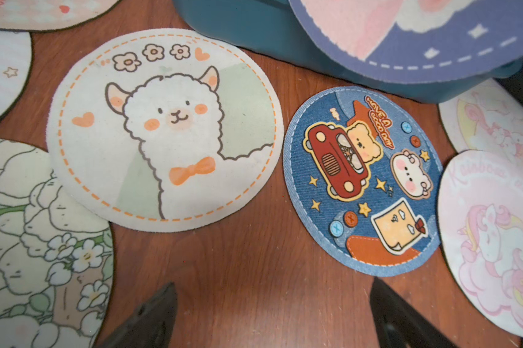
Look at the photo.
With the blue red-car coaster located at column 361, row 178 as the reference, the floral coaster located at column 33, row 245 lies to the left in the picture.
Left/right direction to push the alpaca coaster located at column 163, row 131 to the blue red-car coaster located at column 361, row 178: right.
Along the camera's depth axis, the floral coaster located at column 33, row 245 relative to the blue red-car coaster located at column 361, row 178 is closer.
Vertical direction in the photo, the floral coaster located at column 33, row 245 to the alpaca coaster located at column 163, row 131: up.
